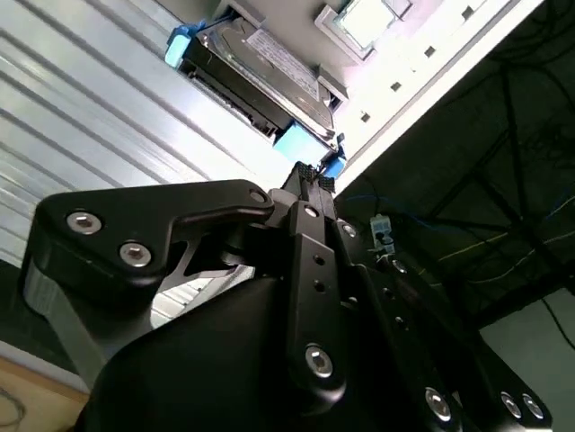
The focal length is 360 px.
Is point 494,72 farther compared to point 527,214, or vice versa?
point 494,72

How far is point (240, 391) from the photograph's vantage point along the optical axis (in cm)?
6.1

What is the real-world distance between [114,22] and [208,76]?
0.199 metres

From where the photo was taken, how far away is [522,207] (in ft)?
3.353

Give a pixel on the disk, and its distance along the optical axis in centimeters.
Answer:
[260,72], 20.2 centimeters

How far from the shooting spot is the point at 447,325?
3.96 inches

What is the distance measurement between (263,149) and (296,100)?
17.1cm

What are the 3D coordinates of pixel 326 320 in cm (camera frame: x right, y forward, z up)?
(0.9, 7.5, -2.3)

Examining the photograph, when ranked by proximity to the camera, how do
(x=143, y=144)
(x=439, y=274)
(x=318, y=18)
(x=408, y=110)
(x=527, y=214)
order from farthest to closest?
(x=439, y=274), (x=527, y=214), (x=143, y=144), (x=408, y=110), (x=318, y=18)

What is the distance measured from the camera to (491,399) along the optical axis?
82mm

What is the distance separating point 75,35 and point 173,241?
337 millimetres

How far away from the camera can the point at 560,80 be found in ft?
3.576

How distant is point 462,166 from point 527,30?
17.19 inches

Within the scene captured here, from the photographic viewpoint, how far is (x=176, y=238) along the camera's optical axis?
8.9 cm

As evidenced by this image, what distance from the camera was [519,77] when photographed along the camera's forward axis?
1089 millimetres

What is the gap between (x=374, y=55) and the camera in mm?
307

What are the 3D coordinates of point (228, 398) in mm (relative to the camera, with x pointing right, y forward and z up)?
(-10, 59, -31)

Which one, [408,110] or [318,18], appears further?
[408,110]
